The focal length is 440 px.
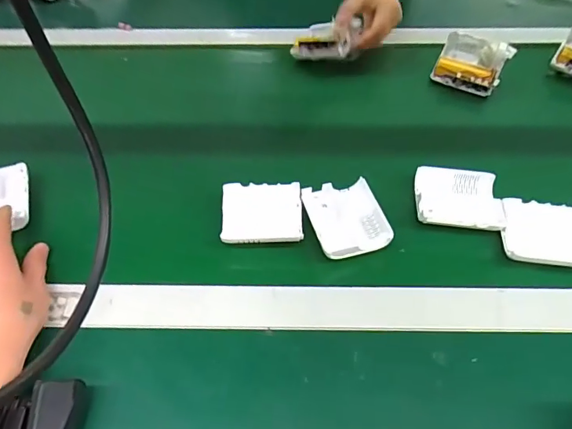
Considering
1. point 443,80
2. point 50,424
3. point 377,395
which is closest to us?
point 50,424

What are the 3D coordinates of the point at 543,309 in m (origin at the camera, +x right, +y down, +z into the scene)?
(0.223, 0.083, 0.391)

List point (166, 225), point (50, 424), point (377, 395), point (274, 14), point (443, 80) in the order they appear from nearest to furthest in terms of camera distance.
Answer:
point (50, 424)
point (377, 395)
point (166, 225)
point (443, 80)
point (274, 14)

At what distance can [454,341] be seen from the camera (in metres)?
0.38

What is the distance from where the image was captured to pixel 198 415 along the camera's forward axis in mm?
330

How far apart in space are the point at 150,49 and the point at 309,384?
20.42 inches

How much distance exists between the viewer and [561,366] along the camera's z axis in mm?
368

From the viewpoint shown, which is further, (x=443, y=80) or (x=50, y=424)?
(x=443, y=80)

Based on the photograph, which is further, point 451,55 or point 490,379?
point 451,55

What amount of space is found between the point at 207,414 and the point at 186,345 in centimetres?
5.5

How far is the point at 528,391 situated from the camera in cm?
35.5

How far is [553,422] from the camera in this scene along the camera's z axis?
34.2cm

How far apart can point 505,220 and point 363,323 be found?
178 millimetres

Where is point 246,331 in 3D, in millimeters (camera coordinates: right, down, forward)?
(-34, 99, 370)

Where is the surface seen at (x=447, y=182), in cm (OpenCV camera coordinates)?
(16.8, -3.3, 46.7)

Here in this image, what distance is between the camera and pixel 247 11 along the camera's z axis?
106.7cm

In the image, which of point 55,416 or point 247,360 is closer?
point 55,416

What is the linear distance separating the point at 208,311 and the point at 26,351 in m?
0.14

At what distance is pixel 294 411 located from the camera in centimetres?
33.7

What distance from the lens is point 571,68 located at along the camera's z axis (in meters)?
0.59

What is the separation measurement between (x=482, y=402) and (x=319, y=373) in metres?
0.13

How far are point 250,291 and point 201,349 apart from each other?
0.233 ft

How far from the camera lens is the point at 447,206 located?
1.490 ft
